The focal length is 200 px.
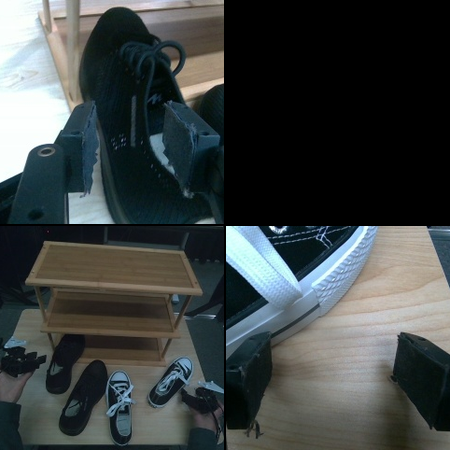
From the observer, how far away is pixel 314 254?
0.321 ft

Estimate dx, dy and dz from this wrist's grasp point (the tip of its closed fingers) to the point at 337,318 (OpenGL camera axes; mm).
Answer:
(4, 18, -10)

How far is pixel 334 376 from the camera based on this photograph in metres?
0.106

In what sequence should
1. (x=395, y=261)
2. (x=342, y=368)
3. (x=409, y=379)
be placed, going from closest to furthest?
(x=409, y=379), (x=342, y=368), (x=395, y=261)

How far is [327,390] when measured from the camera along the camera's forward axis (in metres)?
0.102

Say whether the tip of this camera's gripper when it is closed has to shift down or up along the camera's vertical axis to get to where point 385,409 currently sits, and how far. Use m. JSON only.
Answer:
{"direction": "down", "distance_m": 0.028}

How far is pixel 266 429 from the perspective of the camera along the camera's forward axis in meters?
0.090

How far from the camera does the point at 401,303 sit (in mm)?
133

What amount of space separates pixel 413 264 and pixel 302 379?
0.372ft

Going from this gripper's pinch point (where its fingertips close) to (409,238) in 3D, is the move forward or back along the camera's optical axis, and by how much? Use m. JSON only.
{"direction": "forward", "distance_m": 0.054}

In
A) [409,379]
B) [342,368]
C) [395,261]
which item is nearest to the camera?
[409,379]

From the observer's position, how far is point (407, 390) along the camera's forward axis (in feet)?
0.278

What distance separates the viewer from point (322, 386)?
103mm

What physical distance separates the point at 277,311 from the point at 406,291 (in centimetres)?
8.8

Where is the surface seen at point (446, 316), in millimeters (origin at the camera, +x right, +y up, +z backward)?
(65, 13, -131)

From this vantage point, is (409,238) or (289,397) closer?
(289,397)

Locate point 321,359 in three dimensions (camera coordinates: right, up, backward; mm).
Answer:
(-9, -11, -110)

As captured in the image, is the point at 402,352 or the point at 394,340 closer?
the point at 402,352

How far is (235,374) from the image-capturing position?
0.059 m

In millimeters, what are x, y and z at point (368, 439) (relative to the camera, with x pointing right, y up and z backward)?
(13, -46, -94)

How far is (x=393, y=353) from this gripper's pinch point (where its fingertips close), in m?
0.035

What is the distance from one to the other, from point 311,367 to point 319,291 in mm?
39

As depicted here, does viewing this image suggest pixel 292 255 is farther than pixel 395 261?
No

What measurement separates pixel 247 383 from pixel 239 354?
0.45 inches

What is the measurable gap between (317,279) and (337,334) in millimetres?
34

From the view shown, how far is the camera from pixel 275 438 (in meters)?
0.089

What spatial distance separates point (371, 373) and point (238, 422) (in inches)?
2.68
